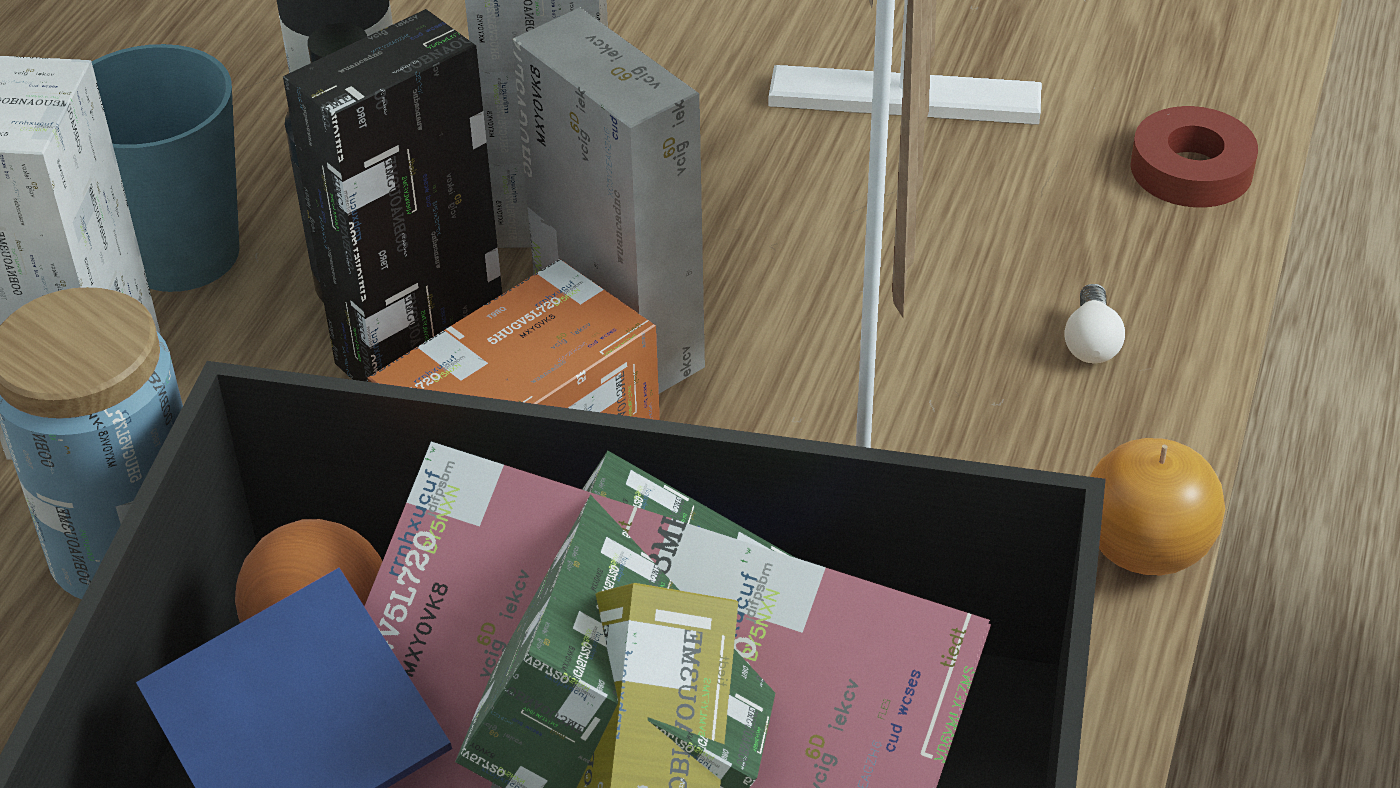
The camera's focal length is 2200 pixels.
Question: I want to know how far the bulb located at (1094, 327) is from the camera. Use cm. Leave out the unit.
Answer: 112.9

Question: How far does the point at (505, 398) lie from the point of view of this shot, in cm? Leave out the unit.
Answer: 102.7

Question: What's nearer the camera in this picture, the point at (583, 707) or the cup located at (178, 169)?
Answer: point at (583, 707)

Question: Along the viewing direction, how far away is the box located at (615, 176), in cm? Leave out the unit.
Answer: 104.3

